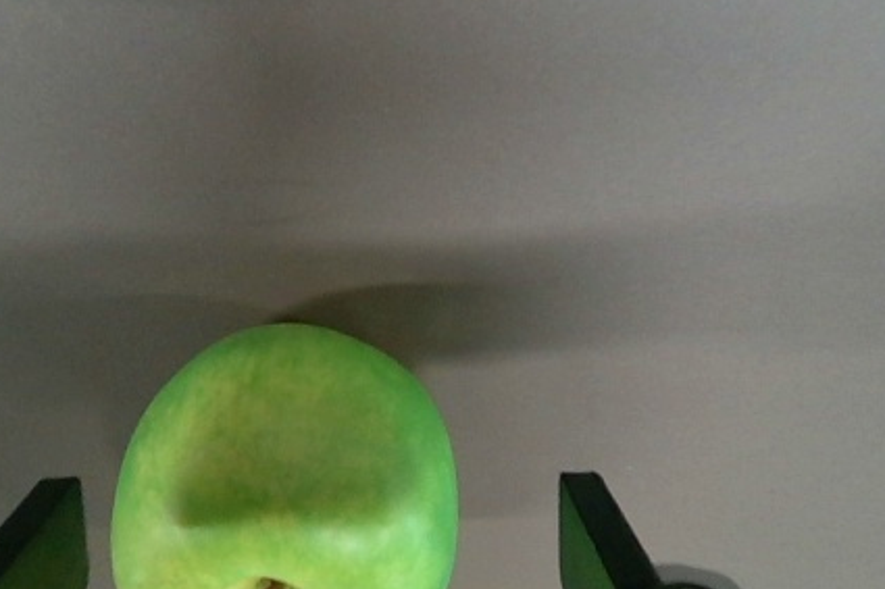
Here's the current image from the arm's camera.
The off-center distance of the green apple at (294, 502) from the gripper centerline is 6 mm to the left.
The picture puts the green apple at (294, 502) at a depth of 166 mm.
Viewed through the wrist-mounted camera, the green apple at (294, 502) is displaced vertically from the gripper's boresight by 4 mm down.
